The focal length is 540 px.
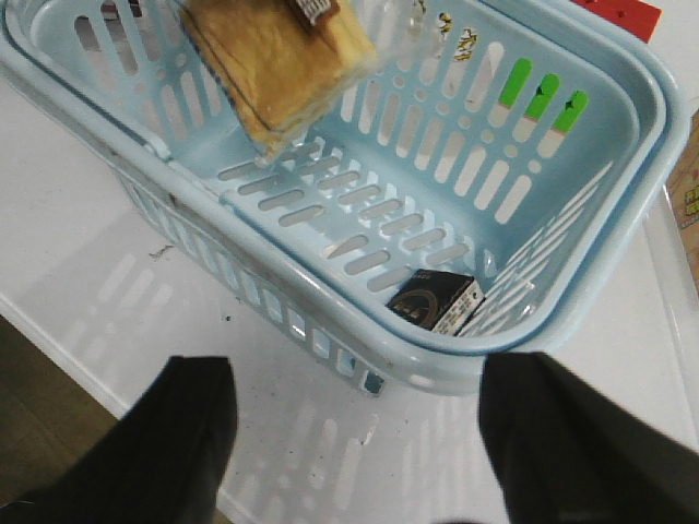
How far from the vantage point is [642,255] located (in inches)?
17.69

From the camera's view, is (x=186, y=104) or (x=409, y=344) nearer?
(x=409, y=344)

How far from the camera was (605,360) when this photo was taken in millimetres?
399

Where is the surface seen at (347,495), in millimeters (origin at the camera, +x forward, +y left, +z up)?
(338, -1, -153)

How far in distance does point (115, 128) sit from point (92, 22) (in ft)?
0.376

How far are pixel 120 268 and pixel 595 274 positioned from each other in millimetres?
321

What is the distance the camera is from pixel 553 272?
0.221 m

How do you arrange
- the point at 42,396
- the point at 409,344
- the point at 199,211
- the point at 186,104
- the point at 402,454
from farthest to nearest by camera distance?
the point at 42,396 > the point at 186,104 > the point at 402,454 > the point at 199,211 > the point at 409,344

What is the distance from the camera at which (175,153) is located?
424mm

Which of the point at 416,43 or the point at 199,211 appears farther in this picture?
the point at 416,43

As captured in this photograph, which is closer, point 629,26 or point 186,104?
point 186,104

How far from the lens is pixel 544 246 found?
298 millimetres

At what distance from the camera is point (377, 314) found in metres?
0.197

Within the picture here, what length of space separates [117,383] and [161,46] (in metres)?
0.224

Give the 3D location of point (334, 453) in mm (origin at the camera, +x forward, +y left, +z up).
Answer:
(349, 7, -132)

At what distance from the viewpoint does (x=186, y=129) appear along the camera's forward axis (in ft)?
1.381

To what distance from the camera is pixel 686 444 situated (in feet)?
1.227

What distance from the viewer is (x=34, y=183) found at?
0.424 metres

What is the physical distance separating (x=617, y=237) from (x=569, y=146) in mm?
125

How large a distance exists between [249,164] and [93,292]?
6.08 inches

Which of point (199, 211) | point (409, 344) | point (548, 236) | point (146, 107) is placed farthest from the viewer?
point (146, 107)

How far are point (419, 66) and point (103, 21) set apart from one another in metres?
0.198

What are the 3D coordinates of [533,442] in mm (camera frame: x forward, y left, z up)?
(84, -29, -30)
